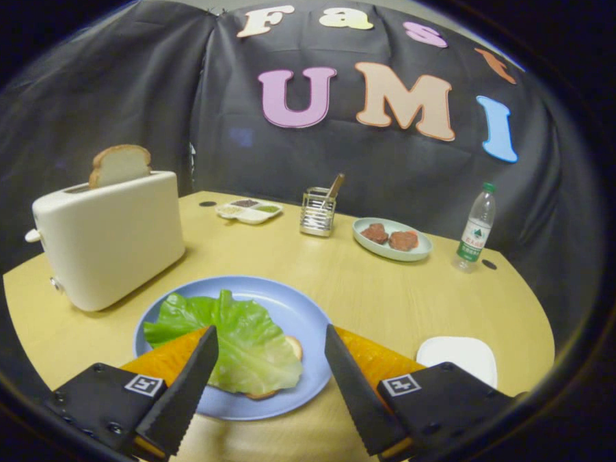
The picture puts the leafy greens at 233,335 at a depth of 16.6 centimetres.
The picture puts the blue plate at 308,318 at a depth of 24.2 centimetres.
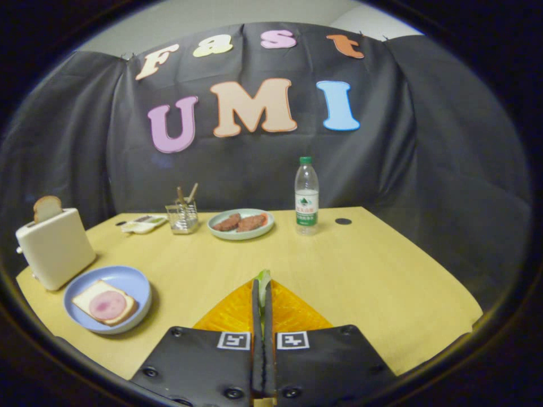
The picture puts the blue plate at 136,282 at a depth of 25.3 centimetres.
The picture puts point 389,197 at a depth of 78.7 centimetres.
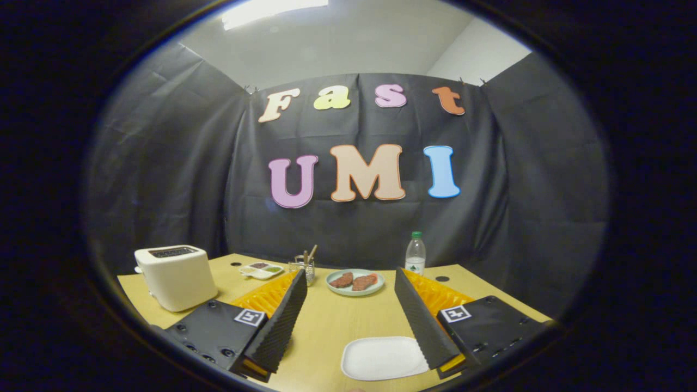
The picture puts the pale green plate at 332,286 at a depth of 53.6 centimetres.
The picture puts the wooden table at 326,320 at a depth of 34.8 centimetres.
